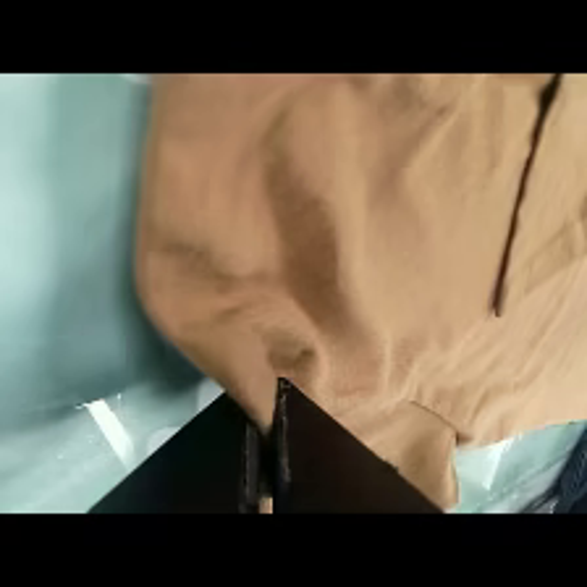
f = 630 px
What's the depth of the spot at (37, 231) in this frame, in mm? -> 118 millimetres
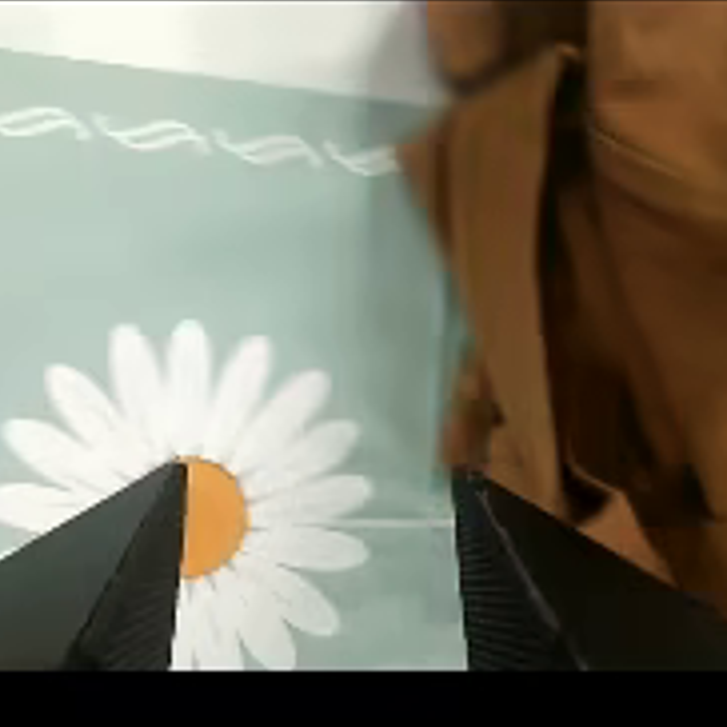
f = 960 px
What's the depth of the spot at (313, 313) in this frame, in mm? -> 296 millimetres
